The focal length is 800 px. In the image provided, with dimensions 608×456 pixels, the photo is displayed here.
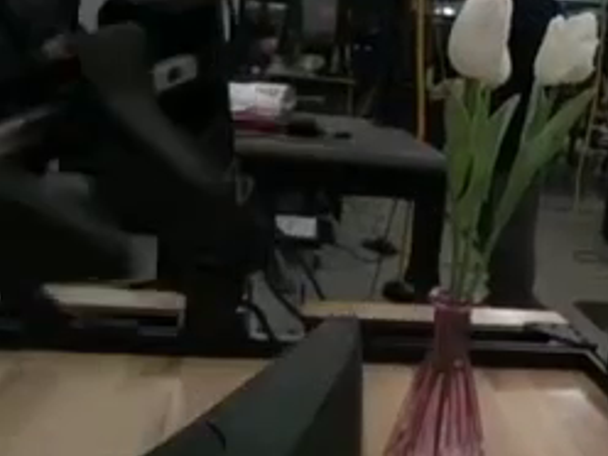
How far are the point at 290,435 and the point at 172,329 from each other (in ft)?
2.29

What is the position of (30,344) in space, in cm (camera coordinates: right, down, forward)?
(-23.3, 10.1, 73.8)

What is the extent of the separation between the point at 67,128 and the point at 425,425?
31.0cm

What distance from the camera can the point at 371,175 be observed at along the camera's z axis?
122.5 cm

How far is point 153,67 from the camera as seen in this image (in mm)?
297

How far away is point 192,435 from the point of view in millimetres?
74

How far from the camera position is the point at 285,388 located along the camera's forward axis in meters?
0.08

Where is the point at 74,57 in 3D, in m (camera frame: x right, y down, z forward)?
(-0.073, -0.055, 0.270)

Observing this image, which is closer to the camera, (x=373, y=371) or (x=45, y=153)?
(x=45, y=153)

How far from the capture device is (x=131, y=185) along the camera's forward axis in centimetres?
26.6

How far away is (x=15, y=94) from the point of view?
0.870ft

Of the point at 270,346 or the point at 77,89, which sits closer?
the point at 77,89

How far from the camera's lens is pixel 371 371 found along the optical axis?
0.73 meters

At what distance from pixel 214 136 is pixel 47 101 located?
0.240 feet

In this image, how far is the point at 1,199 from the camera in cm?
22.0

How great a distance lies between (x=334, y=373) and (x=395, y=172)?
113.9 centimetres

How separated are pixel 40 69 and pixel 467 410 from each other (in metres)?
0.34

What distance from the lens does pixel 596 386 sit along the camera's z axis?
0.72m

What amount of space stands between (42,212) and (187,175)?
44mm

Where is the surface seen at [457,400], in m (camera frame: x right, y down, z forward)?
(0.096, 0.107, 0.493)
